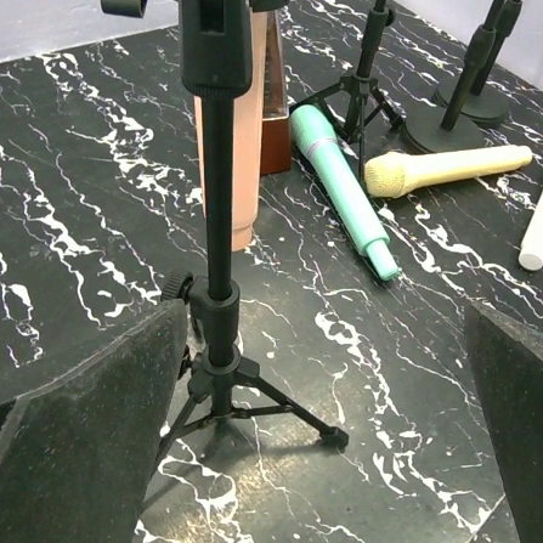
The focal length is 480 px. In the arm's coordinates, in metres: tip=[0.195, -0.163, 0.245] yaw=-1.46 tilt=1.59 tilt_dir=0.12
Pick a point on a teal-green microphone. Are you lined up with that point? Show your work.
Teal-green microphone: at (314, 136)
Where the gripper would land if it went straight down: (267, 502)
Error right in the picture ≈ 0.014 m
Error up in the picture ≈ 0.357 m
Picture right, in the arm's axes = (cos(yaw), sin(yaw)) = (cos(-1.46), sin(-1.46)) = (0.111, -0.994)
Picture up, in the arm's axes = (-sin(yaw), cos(yaw)) = (0.994, 0.111)
Move = error right * picture right + error up * picture up = 0.014 * (0.111, -0.994) + 0.357 * (0.994, 0.111) = (0.356, 0.026) m
New position = tip + move = (0.195, -0.163) + (0.356, 0.026) = (0.551, -0.137) m
Distance to move = sqrt(0.356^2 + 0.026^2) = 0.357 m
Lined up (within 0.02 m)? 0.357 >= 0.02, so no
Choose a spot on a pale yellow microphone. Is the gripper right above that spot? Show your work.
Pale yellow microphone: at (392, 173)
Where the gripper would land if it went straight down: (267, 502)
Error right in the picture ≈ 0.098 m
Error up in the picture ≈ 0.309 m
Picture right, in the arm's axes = (cos(yaw), sin(yaw)) = (cos(-1.46), sin(-1.46)) = (0.111, -0.994)
Picture up, in the arm's axes = (-sin(yaw), cos(yaw)) = (0.994, 0.111)
Move = error right * picture right + error up * picture up = 0.098 * (0.111, -0.994) + 0.309 * (0.994, 0.111) = (0.318, -0.063) m
New position = tip + move = (0.195, -0.163) + (0.318, -0.063) = (0.513, -0.226) m
Distance to move = sqrt(0.318^2 + (-0.063)^2) = 0.324 m
Lined up (within 0.02 m)? 0.324 >= 0.02, so no
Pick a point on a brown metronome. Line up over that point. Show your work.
Brown metronome: at (276, 136)
Where the gripper would land if it went straight down: (267, 502)
Error right in the picture ≈ -0.027 m
Error up in the picture ≈ 0.336 m
Picture right, in the arm's axes = (cos(yaw), sin(yaw)) = (cos(-1.46), sin(-1.46)) = (0.111, -0.994)
Picture up, in the arm's axes = (-sin(yaw), cos(yaw)) = (0.994, 0.111)
Move = error right * picture right + error up * picture up = -0.027 * (0.111, -0.994) + 0.336 * (0.994, 0.111) = (0.331, 0.064) m
New position = tip + move = (0.195, -0.163) + (0.331, 0.064) = (0.526, -0.099) m
Distance to move = sqrt(0.331^2 + 0.064^2) = 0.337 m
Lined up to begin with (within 0.02 m)? 0.337 >= 0.02, so no
